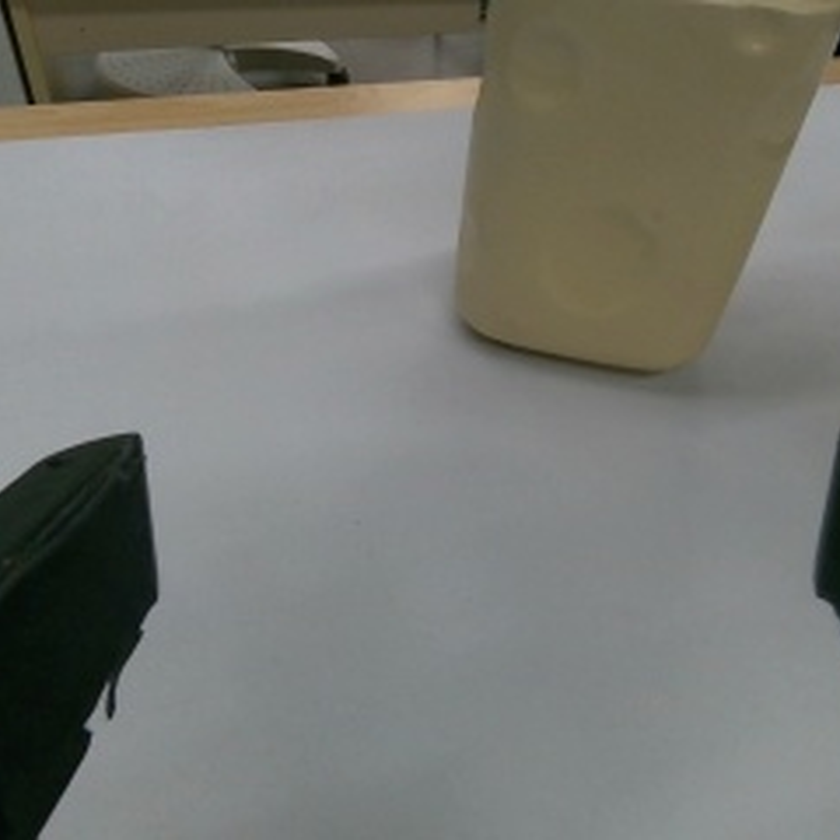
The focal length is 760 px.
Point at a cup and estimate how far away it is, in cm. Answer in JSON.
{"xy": [642, 173], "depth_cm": 19.5}
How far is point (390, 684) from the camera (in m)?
0.163
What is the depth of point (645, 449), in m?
0.220
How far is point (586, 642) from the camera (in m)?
0.173
